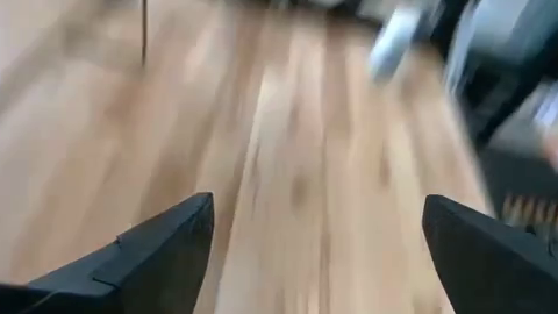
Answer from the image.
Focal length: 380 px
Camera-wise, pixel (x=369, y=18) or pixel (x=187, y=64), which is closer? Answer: pixel (x=187, y=64)
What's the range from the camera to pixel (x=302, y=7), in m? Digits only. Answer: 0.699
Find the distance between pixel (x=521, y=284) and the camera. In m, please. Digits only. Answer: 0.068
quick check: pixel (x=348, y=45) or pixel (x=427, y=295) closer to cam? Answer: pixel (x=427, y=295)
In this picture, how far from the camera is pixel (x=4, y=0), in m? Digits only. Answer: 0.515
